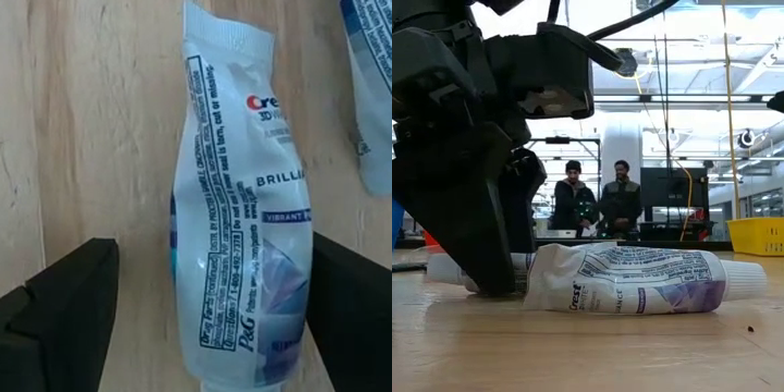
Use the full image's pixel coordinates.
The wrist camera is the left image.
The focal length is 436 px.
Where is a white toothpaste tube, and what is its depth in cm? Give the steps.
Position in the image: (239, 247)
Edge pixels: (170, 203), (310, 208)
Apparent size = √((310 − 170)² + (208 − 203)²) = 140 px
Actual size ≈ 2.9 cm
Depth = focal length × actual size / apparent size = 436 × 2.9 / 140 = 9.0 cm
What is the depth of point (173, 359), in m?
0.11
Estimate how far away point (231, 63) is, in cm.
9.2
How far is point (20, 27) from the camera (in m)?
0.11
